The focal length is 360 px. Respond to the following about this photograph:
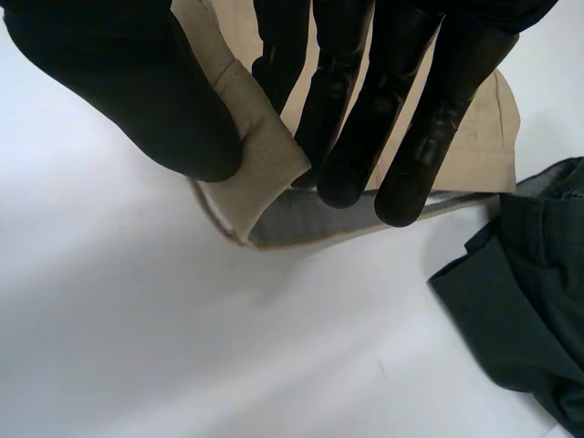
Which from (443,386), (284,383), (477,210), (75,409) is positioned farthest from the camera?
(477,210)

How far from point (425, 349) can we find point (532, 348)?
0.09 metres

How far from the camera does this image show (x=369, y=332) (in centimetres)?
26.8

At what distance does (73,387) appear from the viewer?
0.19 meters

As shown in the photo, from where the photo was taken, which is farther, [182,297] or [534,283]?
[534,283]

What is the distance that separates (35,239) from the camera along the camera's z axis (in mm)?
199

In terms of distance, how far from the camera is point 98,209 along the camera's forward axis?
0.697 ft

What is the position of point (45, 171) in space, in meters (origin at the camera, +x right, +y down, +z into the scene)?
(-0.141, -0.026, 0.206)

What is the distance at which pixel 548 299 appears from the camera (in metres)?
0.28

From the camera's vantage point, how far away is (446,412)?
0.28 m

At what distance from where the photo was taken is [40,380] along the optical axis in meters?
0.19

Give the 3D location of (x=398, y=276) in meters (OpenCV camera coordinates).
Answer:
(0.088, 0.048, 0.288)

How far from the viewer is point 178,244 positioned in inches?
8.89

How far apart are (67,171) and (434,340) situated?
0.29m

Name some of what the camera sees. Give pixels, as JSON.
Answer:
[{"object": "waistband", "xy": [260, 151]}]

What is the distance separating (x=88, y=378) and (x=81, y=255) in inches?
2.70

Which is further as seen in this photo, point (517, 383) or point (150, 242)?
point (517, 383)

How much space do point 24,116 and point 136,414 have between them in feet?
0.60
